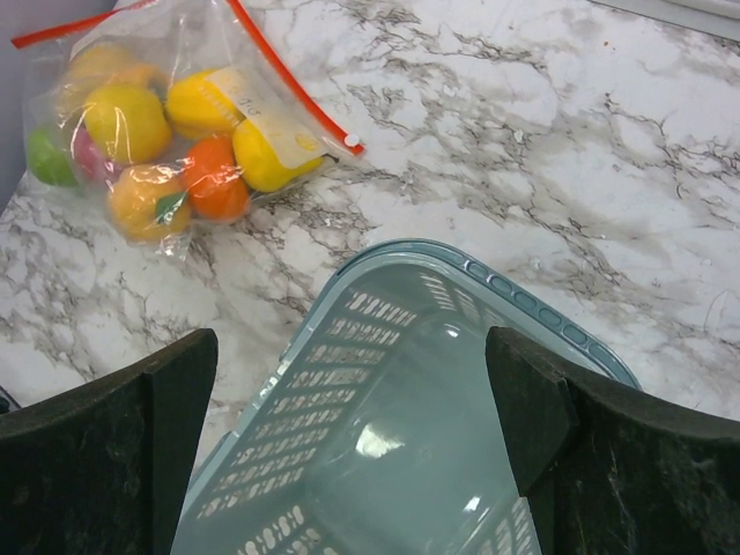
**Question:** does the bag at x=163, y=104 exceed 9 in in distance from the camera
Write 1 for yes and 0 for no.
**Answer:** 1

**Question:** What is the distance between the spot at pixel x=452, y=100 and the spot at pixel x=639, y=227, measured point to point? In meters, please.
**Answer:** approx. 0.21 m

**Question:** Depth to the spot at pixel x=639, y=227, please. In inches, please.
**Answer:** approx. 15 in

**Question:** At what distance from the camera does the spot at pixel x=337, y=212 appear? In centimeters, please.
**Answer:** approx. 48 cm

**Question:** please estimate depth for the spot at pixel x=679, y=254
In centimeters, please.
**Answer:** approx. 37 cm

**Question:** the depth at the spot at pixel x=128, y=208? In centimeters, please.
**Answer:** approx. 43 cm

